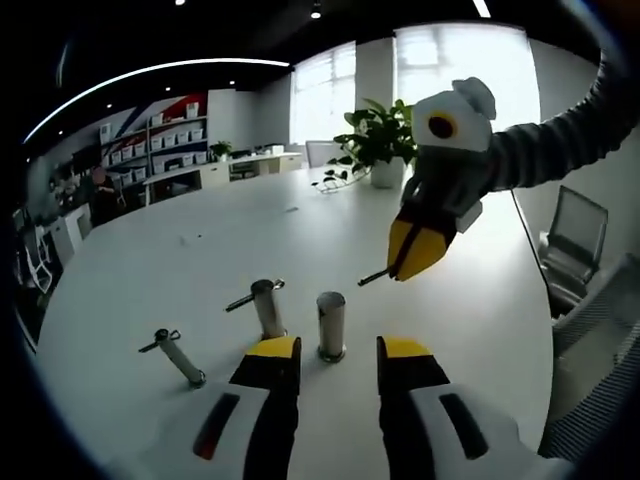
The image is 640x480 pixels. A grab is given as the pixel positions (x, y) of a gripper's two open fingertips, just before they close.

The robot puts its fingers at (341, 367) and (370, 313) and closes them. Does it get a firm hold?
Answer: No

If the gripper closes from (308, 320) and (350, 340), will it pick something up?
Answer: Yes

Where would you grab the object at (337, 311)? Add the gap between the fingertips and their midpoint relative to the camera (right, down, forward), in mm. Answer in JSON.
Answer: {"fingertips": [[310, 353], [346, 305]], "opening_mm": 59, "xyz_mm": [-2, 65, 157]}

